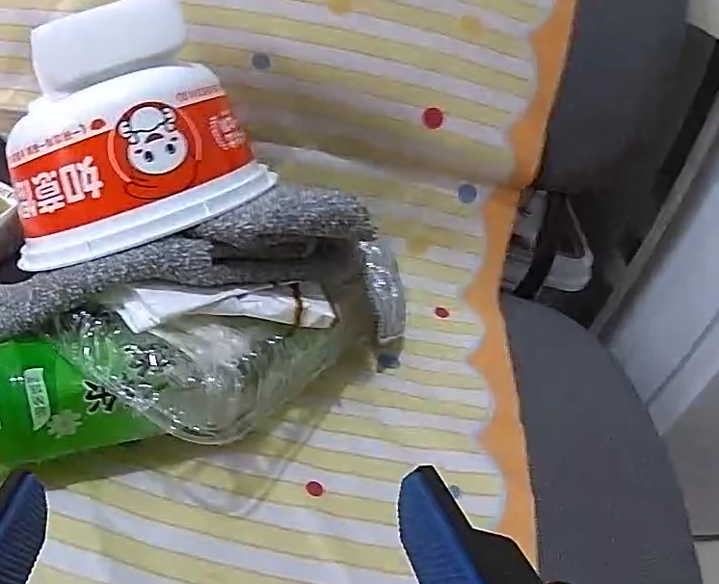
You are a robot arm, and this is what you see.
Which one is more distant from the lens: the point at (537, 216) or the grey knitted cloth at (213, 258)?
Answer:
The point at (537, 216)
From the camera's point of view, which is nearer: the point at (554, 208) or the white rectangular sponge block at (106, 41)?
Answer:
The white rectangular sponge block at (106, 41)
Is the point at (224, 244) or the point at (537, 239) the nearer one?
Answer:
The point at (224, 244)
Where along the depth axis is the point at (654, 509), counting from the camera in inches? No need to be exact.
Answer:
About 13 inches
